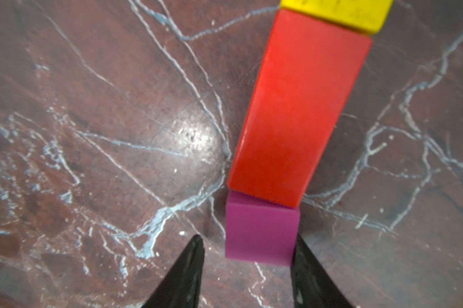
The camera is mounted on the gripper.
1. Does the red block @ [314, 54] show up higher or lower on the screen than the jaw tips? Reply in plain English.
The red block @ [314, 54] is higher in the camera image.
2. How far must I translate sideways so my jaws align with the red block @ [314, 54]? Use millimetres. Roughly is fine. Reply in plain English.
Best guess: 21 mm right.
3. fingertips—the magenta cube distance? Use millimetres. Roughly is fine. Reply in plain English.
Roughly 27 mm.
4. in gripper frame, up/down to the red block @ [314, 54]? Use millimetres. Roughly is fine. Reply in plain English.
You need 82 mm up.
